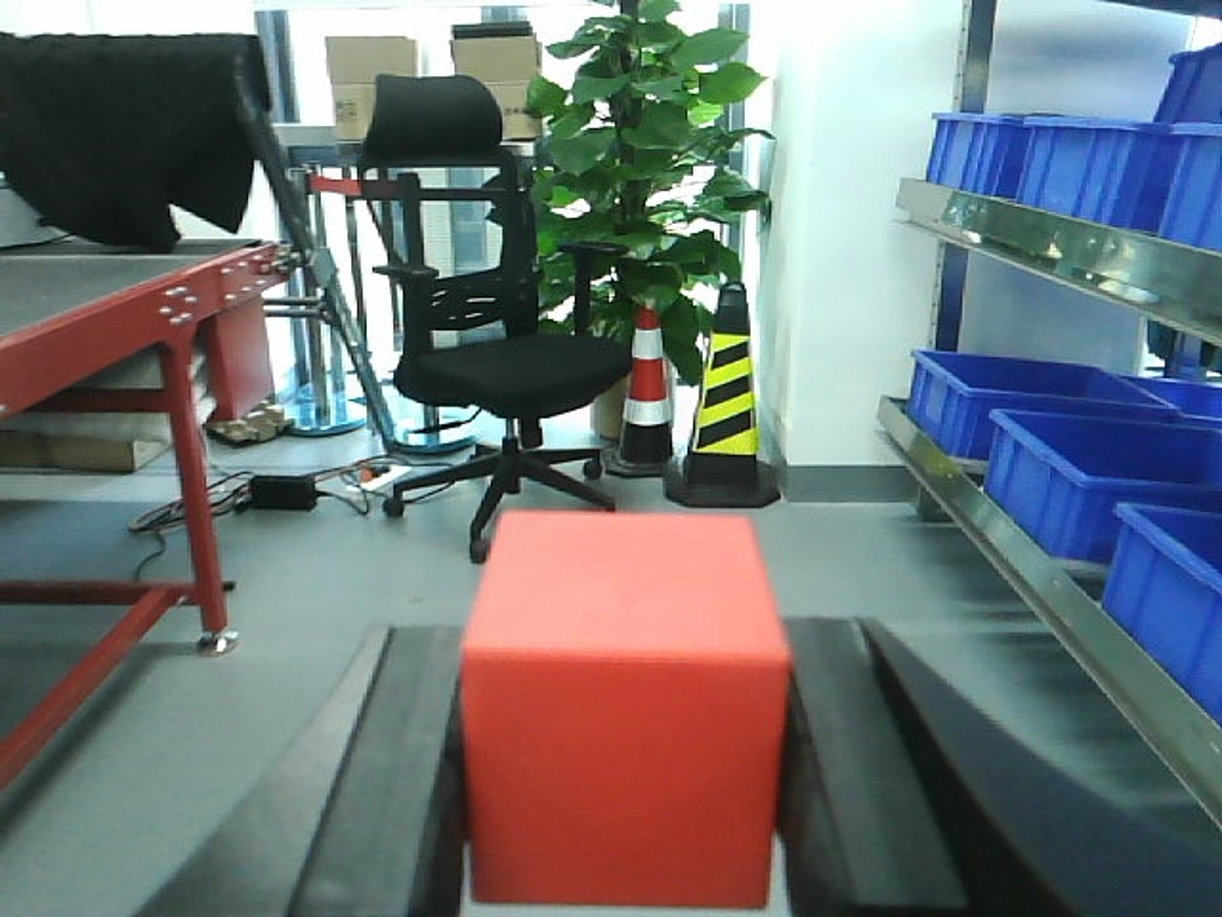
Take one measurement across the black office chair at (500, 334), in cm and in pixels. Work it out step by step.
True size ≈ 109.9 cm
Edges: (482, 85), (512, 491)
Size in pixels = √((512 − 482)² + (491 − 85)²) = 407 px
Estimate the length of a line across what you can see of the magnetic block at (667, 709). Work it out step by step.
True size ≈ 3.1 cm
Edges: (462, 705), (785, 712)
Size in pixels = √((785 − 462)² + (712 − 705)²) = 323 px
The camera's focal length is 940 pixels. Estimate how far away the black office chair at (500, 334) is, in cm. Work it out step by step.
Depth = focal length × true size / size in pixels = 940 × 109.9 / 407 = 253.8 cm
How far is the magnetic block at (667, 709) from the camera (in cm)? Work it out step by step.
Depth = focal length × true size / size in pixels = 940 × 3.1 / 323 = 9.0 cm
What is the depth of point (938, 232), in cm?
202.5
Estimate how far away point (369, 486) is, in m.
2.736
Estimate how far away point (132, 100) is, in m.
1.919
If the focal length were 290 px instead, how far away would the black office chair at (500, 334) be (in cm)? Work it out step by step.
Depth = focal length × true size / size in pixels = 290 × 109.9 / 407 = 78.3 cm
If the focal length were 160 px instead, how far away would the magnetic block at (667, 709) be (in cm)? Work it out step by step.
Depth = focal length × true size / size in pixels = 160 × 3.1 / 323 = 1.5 cm
